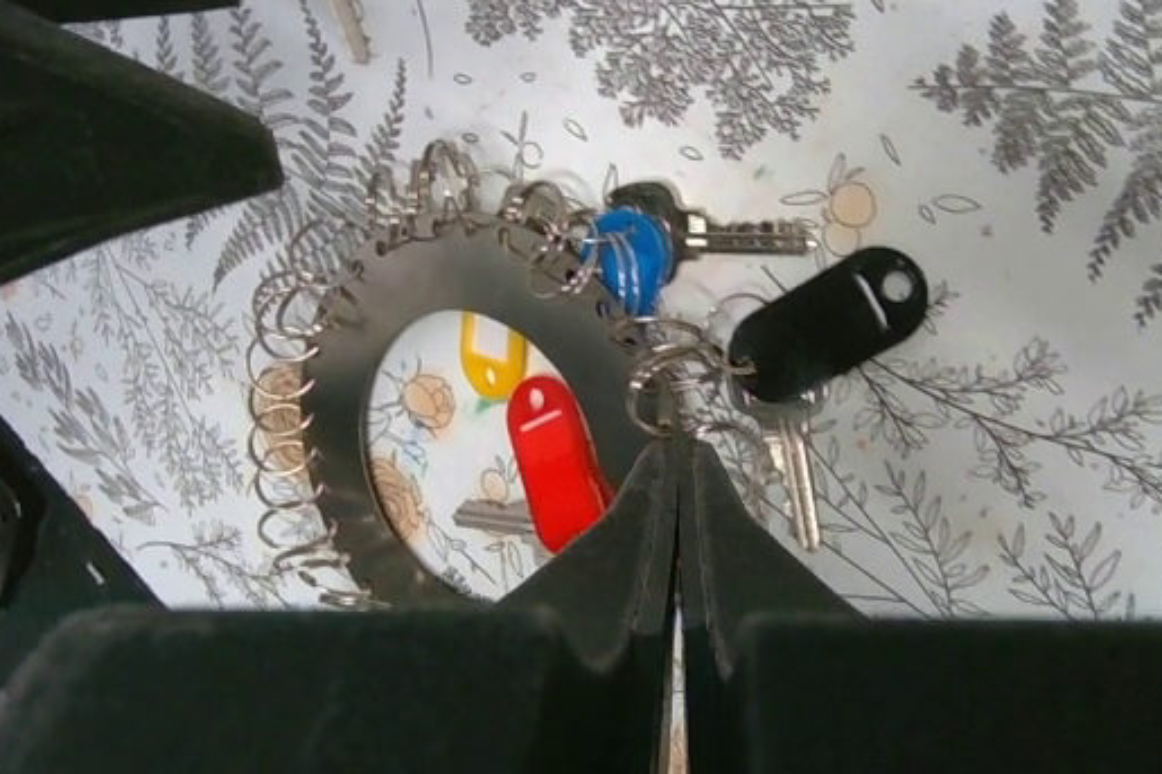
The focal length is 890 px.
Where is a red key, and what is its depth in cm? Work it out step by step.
Location: (565, 486)
Edges: (521, 473), (592, 445)
Apparent span = sqrt((592 - 521)**2 + (473 - 445)**2) = 76 px
Physical span ~ 2.1 cm
Distance from the camera = focal length * physical span / apparent span = 890 * 2.1 / 76 = 24.6 cm
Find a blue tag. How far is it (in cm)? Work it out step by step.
Location: (635, 249)
Edges: (634, 210), (634, 314)
Apparent span = 314 - 210 = 104 px
Physical span ~ 2.5 cm
Distance from the camera = focal length * physical span / apparent span = 890 * 2.5 / 104 = 21.4 cm
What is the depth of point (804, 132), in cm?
19.5
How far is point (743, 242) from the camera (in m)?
0.205
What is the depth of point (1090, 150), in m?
0.170
